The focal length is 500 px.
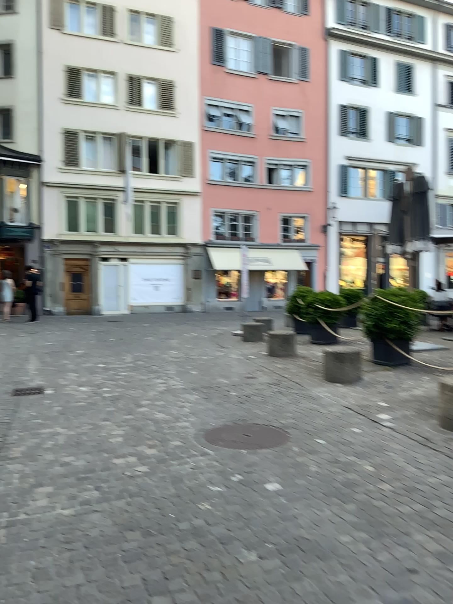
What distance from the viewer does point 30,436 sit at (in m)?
4.53

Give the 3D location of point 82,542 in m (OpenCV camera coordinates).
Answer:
(-0.74, 1.28, 2.61)

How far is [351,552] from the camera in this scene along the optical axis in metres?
2.44

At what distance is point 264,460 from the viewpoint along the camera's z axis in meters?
3.78

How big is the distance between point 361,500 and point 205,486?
97 centimetres

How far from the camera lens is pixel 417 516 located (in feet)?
9.21

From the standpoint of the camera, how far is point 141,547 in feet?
8.36

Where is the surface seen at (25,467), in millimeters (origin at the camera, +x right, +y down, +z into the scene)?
(-1504, 1294, 3801)

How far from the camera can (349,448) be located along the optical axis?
4074 mm

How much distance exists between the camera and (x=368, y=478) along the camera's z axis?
3.41 m

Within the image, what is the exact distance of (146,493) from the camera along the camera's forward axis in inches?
126

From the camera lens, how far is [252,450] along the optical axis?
3906 millimetres

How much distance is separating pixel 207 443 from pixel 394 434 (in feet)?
5.52

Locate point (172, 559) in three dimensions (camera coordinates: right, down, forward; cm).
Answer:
(-26, 127, 243)
